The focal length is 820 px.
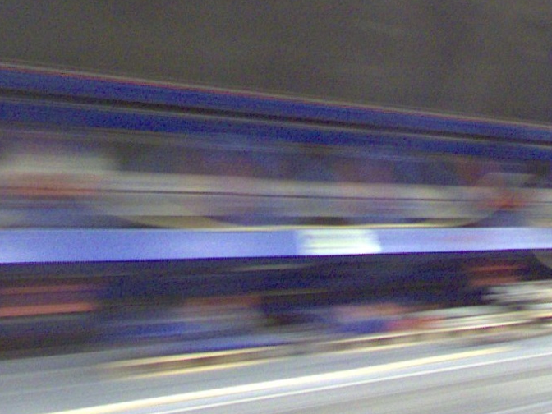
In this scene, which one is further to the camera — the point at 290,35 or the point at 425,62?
the point at 425,62

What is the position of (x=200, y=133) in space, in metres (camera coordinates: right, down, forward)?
(-0.73, -0.73, 8.80)

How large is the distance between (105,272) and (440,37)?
620 cm

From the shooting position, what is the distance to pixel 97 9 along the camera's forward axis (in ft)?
32.6

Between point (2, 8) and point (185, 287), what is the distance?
344 cm

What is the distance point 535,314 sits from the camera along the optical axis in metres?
10.3

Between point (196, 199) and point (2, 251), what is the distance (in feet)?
6.51

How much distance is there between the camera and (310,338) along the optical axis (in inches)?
342

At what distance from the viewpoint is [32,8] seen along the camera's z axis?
380 inches

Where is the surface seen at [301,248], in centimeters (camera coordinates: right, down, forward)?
(29, 42, 871)

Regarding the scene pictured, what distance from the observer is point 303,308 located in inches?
407

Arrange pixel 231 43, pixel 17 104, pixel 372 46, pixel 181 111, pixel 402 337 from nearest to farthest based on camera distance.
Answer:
pixel 17 104 < pixel 181 111 < pixel 402 337 < pixel 231 43 < pixel 372 46

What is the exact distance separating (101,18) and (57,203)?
3.04 meters

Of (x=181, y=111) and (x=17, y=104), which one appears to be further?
(x=181, y=111)

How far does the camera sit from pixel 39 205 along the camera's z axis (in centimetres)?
776

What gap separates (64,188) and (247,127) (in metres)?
1.96

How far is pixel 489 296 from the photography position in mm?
11869

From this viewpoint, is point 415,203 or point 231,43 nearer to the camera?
point 415,203

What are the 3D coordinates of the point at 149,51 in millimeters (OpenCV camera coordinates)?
(-1453, -1800, 10377)

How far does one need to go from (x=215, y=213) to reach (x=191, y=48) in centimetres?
265

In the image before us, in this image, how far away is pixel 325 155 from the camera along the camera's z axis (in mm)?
11914

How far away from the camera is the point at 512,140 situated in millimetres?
10487

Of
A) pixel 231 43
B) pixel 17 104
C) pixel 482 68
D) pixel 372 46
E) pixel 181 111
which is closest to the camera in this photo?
pixel 17 104
